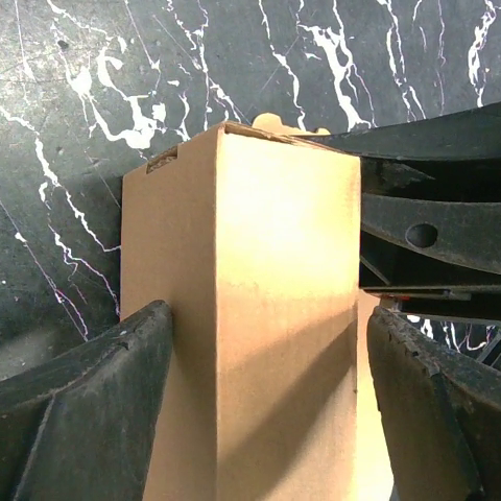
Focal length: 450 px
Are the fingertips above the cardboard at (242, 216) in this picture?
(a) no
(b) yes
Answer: (a) no
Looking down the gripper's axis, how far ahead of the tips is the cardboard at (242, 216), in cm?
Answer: 0.6 cm.
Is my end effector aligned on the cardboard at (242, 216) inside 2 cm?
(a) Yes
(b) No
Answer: (b) No
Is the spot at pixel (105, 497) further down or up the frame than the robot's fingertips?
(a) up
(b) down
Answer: (b) down
